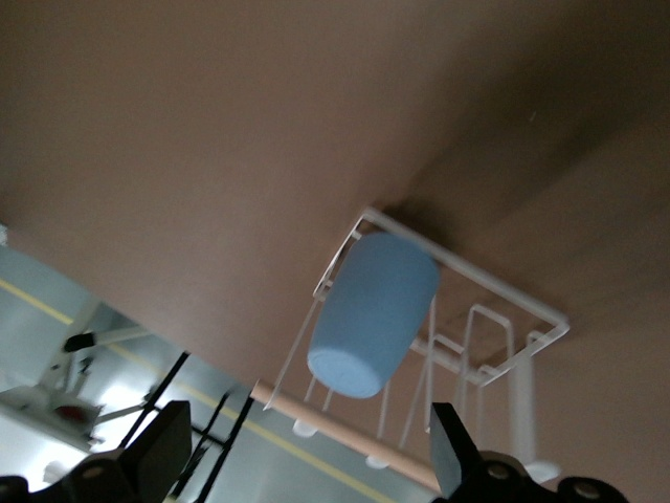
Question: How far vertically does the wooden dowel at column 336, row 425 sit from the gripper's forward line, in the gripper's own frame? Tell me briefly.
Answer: Offset is 68 mm down.

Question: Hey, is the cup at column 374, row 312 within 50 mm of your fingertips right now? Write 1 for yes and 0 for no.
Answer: 0

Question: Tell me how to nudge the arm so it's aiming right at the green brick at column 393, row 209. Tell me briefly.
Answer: This photo doesn't show any green brick.

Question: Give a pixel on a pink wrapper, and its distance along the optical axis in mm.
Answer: I'd need a view that shows the pink wrapper, and this one doesn't.

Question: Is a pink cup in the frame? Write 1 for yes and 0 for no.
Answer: 0

